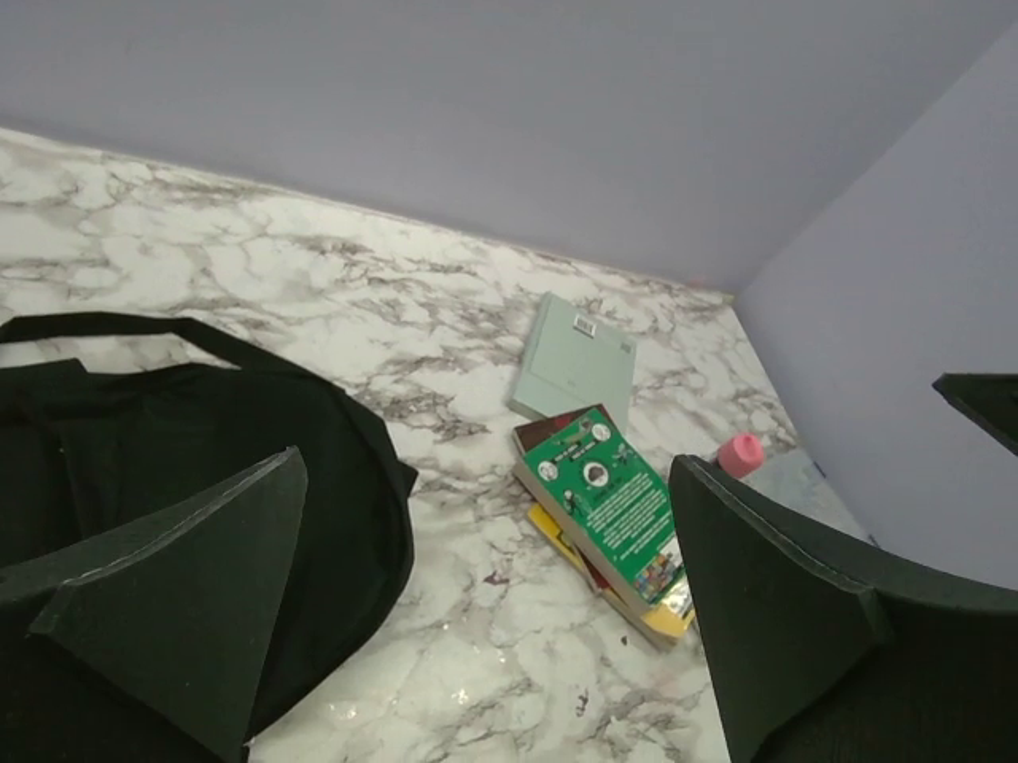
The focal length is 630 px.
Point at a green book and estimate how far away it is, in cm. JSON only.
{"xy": [602, 493], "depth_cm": 66.1}
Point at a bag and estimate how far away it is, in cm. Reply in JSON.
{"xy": [101, 449], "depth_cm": 46.9}
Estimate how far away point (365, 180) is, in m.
0.799
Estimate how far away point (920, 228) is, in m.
0.889
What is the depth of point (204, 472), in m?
0.501
